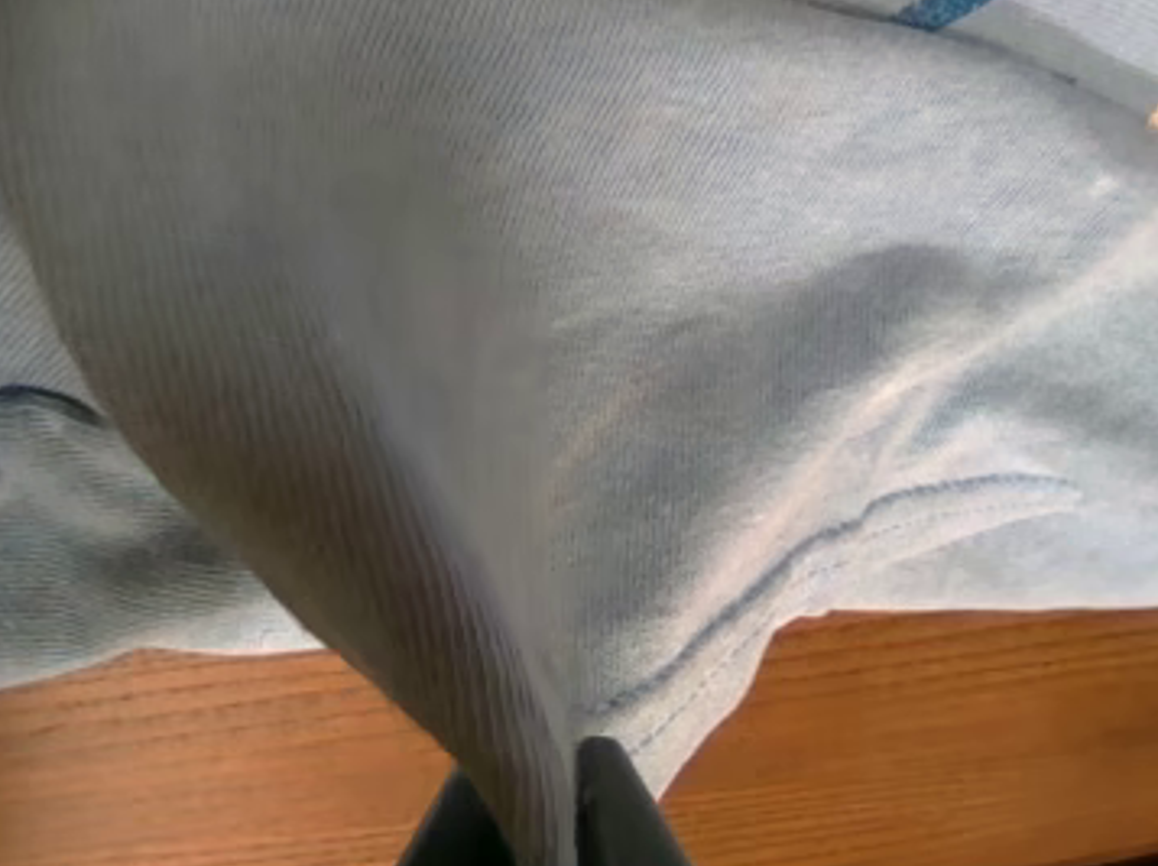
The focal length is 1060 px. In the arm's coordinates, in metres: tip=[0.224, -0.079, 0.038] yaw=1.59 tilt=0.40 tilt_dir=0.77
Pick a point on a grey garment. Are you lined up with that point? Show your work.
Grey garment: at (553, 325)
Spot straight below the gripper: (436, 422)
Offset right in the picture: about 0.013 m
Offset up in the picture: about 0.016 m
Picture right, in the arm's axes = (cos(yaw), sin(yaw)) = (cos(1.59), sin(1.59)) = (-0.019, 1.000)
Picture up, in the arm's axes = (-sin(yaw), cos(yaw)) = (-1.000, -0.019)
Move = offset right * picture right + offset up * picture up = 0.013 * (-0.019, 1.000) + 0.016 * (-1.000, -0.019) = (-0.016, 0.013) m
Target = tip + move = (0.224, -0.079) + (-0.016, 0.013) = (0.208, -0.066) m
Distance to move = sqrt((-0.016)^2 + 0.013^2) = 0.021 m
Lined up (within 0.02 m)? 0.021 >= 0.02, so no
